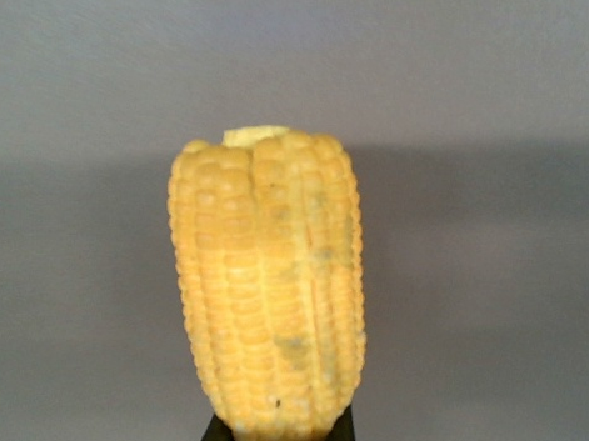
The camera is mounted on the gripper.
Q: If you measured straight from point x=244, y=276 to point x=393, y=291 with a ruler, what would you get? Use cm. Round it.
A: 10 centimetres
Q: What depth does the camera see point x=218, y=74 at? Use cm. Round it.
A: 18 centimetres
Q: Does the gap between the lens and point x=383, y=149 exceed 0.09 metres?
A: Yes
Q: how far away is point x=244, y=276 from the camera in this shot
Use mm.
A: 113 millimetres
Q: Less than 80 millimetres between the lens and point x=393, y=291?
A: No
